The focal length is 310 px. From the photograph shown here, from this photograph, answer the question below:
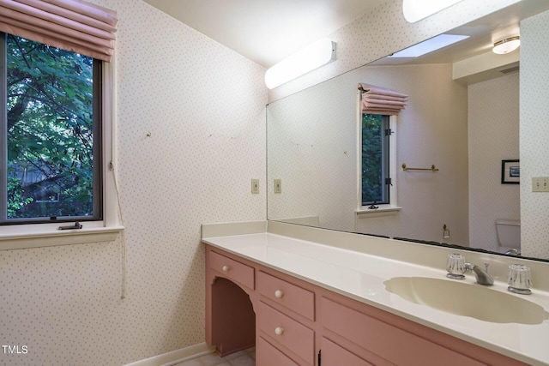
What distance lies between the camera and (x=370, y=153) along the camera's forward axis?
5.39ft

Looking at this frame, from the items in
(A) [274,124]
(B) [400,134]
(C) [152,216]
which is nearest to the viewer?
(B) [400,134]

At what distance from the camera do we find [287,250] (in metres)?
1.72

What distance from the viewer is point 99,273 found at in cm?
172

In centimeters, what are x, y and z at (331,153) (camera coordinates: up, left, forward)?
(19, -35, 190)

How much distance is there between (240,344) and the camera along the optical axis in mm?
2133

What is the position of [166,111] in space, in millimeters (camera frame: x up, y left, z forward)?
(453, 676, 1931)

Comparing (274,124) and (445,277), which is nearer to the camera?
(445,277)

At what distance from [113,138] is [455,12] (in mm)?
1772

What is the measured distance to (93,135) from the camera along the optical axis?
1.76 metres

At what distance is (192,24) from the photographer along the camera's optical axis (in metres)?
1.97

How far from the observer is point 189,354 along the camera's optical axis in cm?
200

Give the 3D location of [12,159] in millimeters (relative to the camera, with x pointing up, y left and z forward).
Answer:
(117, 1327, 1557)

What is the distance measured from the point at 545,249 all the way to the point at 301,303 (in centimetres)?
87

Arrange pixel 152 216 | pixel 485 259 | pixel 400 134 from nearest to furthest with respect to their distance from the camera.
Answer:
pixel 485 259, pixel 400 134, pixel 152 216

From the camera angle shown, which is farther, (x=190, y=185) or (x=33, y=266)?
(x=190, y=185)

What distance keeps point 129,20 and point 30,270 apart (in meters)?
1.46

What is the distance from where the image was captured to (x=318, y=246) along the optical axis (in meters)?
1.83

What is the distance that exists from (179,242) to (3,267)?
2.82 ft

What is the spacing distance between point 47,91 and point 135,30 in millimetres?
596

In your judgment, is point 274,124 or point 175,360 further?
point 274,124

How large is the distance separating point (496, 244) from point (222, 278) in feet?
4.91

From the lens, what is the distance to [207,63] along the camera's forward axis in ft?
6.81
